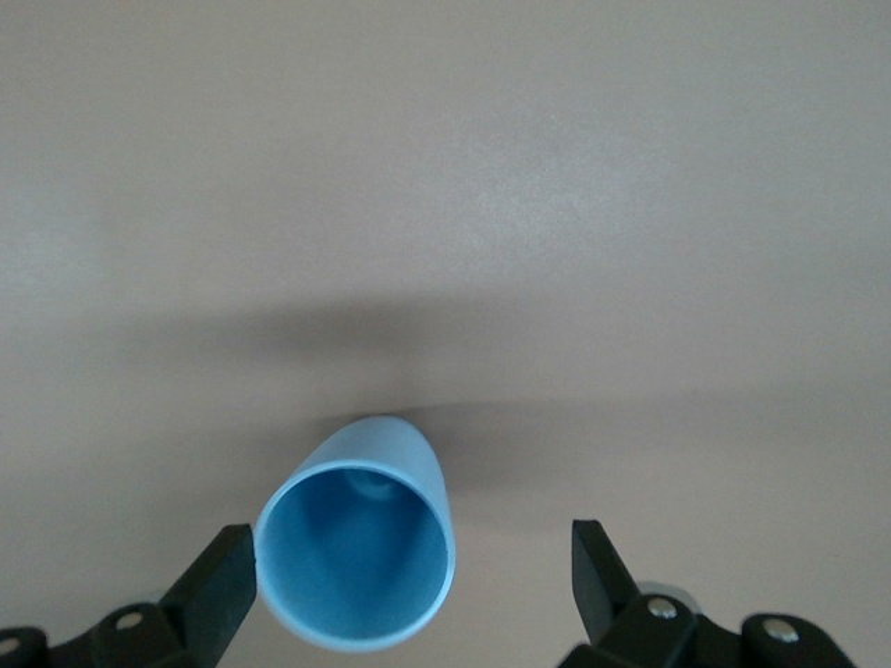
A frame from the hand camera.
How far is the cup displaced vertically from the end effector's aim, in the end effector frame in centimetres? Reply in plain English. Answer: Estimate: 5.5 cm down.
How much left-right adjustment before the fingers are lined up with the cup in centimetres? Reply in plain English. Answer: 3.6 cm to the left, approximately.
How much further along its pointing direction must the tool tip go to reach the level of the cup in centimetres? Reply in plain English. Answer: Around 9.9 cm forward.
